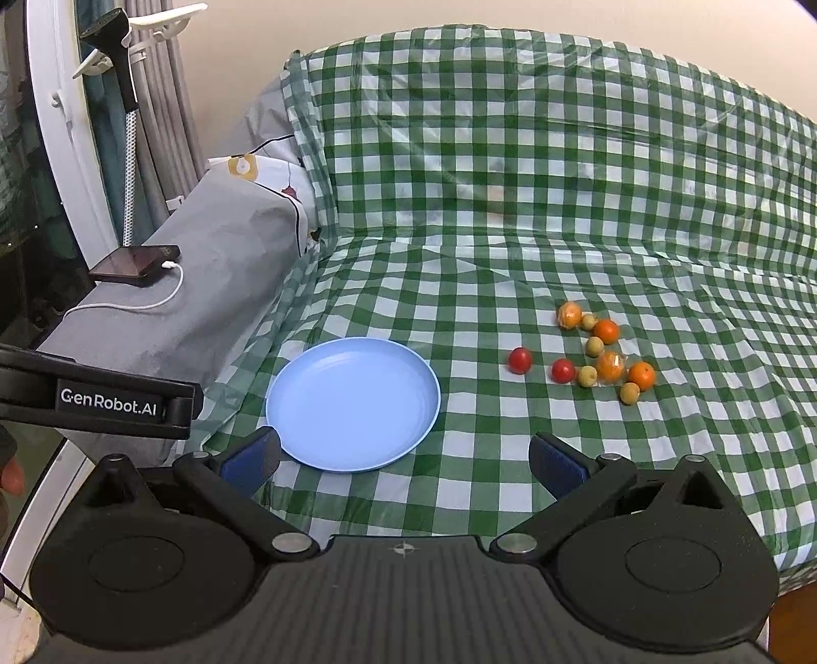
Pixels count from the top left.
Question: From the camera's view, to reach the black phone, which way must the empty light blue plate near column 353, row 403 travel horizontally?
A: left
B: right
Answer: A

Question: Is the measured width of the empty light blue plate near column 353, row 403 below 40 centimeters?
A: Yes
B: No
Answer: A

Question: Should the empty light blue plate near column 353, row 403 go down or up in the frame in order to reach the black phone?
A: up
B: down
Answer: A

